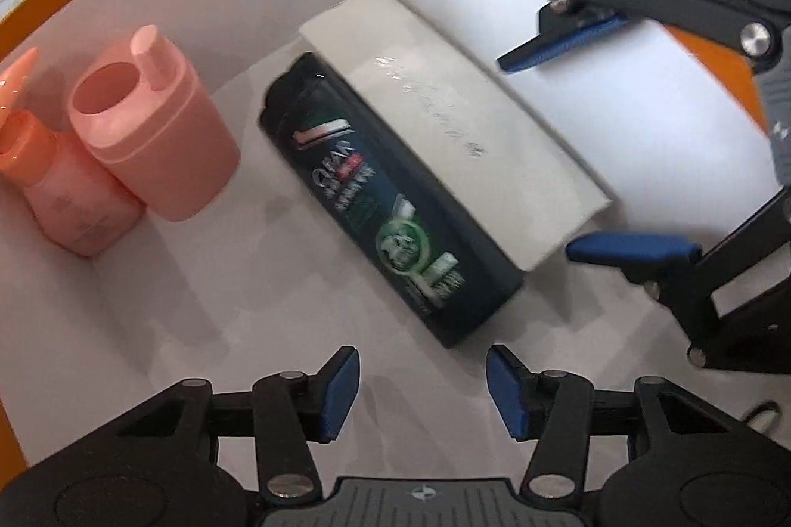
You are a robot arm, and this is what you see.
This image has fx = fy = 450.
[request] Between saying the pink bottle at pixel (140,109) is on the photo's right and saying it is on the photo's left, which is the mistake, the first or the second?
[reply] The first
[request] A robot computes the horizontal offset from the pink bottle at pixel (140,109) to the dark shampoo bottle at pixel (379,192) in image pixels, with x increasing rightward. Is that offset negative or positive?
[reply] Positive
